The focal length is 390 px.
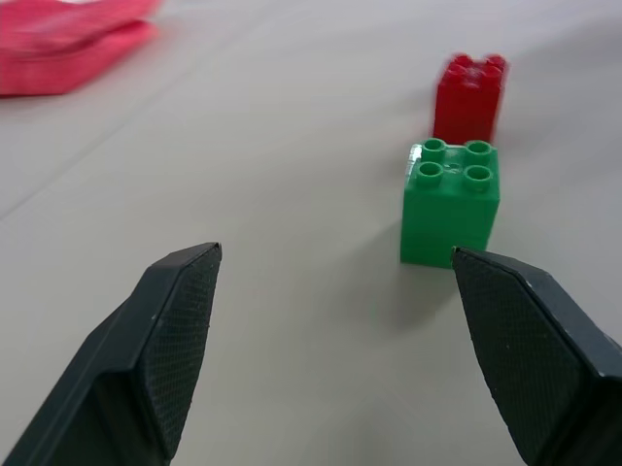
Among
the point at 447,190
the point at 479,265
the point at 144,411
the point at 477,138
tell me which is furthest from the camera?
the point at 477,138

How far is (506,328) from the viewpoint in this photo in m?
0.074

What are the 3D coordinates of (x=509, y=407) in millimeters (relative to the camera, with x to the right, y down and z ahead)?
(38, 33, 73)

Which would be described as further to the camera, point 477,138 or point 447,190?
point 477,138

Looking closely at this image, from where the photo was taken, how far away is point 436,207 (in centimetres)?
14.5

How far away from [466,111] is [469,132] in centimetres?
1.2

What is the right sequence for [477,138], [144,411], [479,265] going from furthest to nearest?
[477,138]
[479,265]
[144,411]

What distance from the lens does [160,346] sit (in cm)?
6.2

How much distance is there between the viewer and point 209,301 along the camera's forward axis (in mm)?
90

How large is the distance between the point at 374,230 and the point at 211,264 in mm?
105

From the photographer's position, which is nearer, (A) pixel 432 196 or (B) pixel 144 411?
(B) pixel 144 411

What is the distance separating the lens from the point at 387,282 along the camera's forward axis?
0.160 m

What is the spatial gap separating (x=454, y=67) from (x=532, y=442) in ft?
0.640

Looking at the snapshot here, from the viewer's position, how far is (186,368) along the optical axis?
0.073m

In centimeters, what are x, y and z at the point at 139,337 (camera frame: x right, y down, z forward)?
(-2.7, 1.6, 6.0)

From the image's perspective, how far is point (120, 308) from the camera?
66 millimetres

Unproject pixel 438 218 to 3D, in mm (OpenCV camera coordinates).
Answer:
(49, -6, 148)

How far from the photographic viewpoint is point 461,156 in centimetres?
15.6

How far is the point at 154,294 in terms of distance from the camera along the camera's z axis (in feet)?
0.224

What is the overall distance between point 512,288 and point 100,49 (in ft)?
1.490

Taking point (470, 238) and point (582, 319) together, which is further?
point (470, 238)

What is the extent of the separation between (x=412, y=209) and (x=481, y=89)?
0.096 metres

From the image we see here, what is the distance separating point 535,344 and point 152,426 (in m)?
0.066
